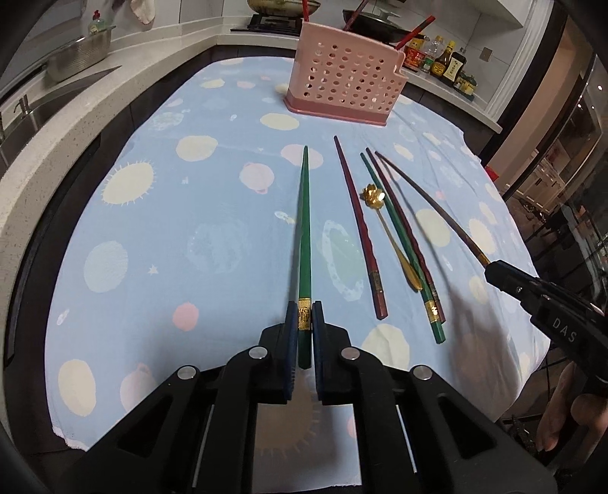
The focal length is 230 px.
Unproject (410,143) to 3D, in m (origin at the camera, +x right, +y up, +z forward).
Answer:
(0.186, 0.182, 0.352)

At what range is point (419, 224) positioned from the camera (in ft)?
0.78

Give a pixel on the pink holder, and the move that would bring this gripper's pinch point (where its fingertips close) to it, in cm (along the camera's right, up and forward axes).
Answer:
[343, 90], offset (5.9, 26.9, 16.0)

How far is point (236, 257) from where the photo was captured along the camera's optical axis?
170 millimetres

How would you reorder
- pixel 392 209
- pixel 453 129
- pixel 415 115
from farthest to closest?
1. pixel 453 129
2. pixel 415 115
3. pixel 392 209

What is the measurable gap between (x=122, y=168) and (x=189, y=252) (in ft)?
0.49

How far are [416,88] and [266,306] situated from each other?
0.97 meters

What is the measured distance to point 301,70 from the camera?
262 mm

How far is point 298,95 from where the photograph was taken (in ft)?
0.96

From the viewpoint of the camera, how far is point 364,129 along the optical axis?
332mm

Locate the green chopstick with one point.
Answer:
[304, 228]

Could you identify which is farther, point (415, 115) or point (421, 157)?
point (415, 115)

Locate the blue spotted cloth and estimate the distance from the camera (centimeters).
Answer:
(152, 228), 16.6 centimeters

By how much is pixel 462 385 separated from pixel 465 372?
13mm

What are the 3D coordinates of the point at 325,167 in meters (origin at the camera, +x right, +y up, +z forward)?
(0.024, 0.088, 0.250)

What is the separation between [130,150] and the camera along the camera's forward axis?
0.21 metres

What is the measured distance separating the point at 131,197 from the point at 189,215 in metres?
0.07

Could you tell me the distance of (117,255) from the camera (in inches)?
5.72

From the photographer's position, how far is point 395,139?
34.2 cm

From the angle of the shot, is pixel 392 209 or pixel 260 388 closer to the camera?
pixel 260 388
